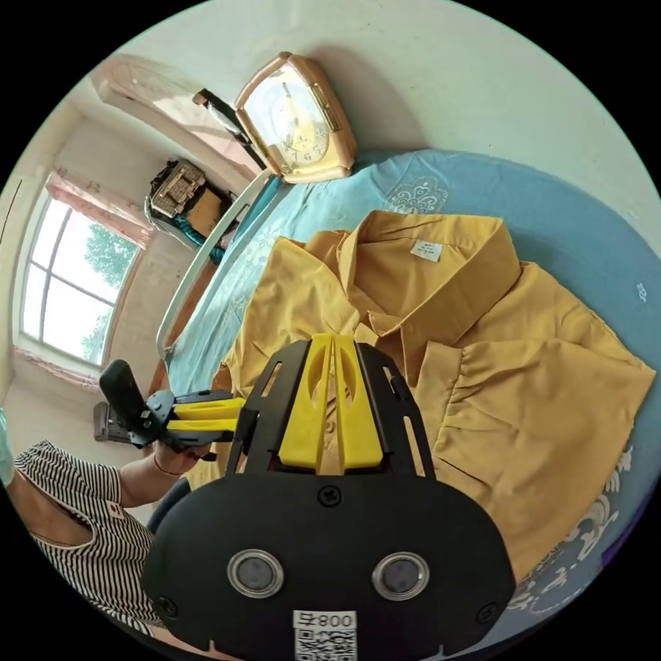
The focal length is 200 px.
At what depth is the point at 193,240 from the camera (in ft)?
5.237

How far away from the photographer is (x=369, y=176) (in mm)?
345

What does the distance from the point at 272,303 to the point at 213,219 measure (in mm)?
1930

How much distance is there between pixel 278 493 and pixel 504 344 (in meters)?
0.197

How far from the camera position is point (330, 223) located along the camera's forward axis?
365 millimetres

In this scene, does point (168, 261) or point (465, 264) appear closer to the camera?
point (465, 264)

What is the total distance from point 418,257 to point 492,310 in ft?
0.369

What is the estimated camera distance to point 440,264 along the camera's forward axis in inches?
8.30

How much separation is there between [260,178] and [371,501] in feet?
2.657

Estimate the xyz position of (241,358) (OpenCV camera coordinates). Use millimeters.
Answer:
(-153, 47, 321)

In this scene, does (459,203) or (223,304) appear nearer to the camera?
(459,203)

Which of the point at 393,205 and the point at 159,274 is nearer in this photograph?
the point at 393,205

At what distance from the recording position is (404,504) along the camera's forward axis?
3.9cm

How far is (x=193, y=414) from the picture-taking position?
16.6 cm

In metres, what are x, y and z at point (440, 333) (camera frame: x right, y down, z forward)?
(0.103, 0.002, 0.172)

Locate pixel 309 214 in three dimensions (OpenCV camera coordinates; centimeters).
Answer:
(-4.9, -26.8, 42.1)

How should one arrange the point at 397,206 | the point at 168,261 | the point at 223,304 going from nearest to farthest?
the point at 397,206
the point at 223,304
the point at 168,261

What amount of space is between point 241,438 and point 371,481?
4.7 cm

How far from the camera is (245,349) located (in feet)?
1.067

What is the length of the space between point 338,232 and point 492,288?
24.4cm

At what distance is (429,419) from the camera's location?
0.527 feet

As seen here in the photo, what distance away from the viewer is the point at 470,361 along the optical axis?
149 mm

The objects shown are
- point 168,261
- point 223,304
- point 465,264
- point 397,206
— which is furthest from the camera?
point 168,261
